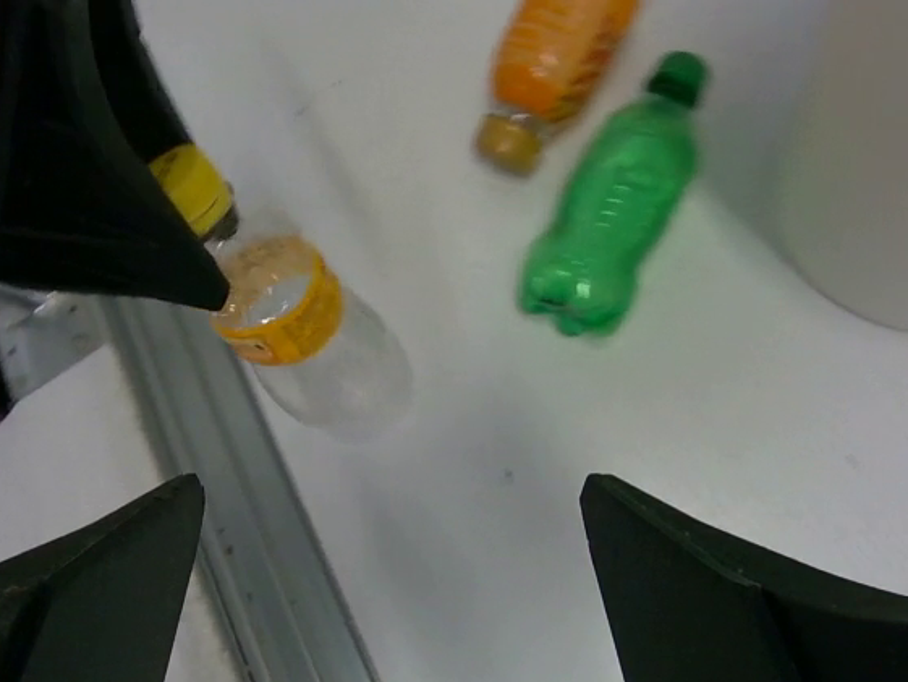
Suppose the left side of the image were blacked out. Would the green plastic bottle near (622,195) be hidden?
No
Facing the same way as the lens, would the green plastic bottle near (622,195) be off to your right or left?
Right
